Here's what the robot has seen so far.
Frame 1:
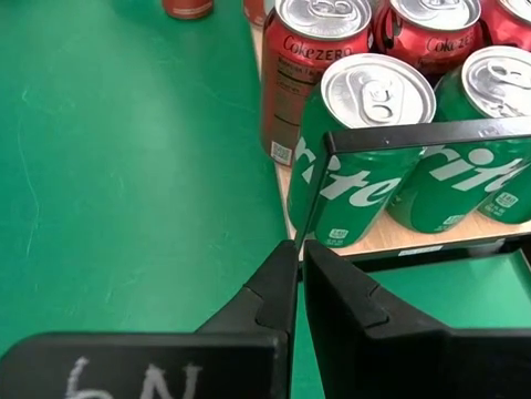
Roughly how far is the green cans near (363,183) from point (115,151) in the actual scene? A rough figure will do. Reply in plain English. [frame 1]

The distance is about 26 centimetres.

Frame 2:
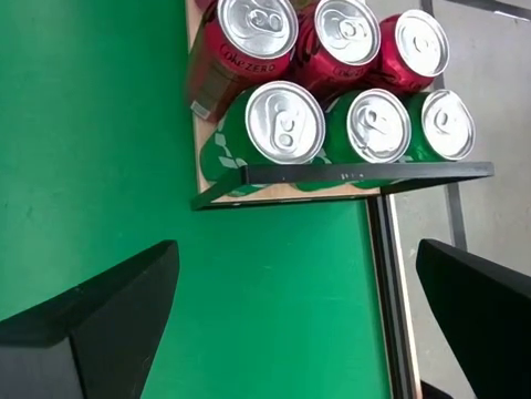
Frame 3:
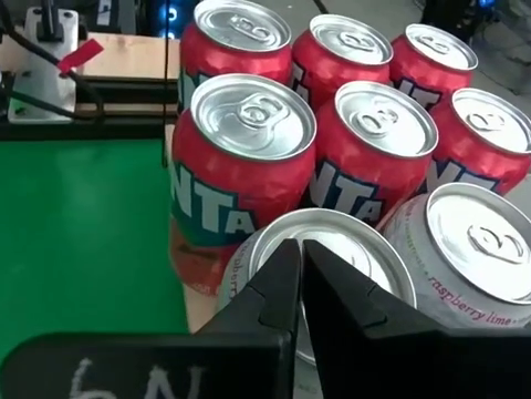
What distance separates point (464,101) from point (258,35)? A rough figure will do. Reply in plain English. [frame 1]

Around 25 centimetres, point to point.

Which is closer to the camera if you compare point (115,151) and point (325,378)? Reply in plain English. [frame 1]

The nearer one is point (325,378).

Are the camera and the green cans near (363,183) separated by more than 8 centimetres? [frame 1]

Yes.

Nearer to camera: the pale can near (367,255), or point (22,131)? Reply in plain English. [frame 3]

the pale can near (367,255)

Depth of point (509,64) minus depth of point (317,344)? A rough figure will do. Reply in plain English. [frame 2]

It's 146 centimetres farther away.

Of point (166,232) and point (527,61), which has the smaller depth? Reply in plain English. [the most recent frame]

That would be point (166,232).

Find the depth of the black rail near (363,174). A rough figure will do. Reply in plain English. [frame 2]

The black rail near (363,174) sits about 23 centimetres away.

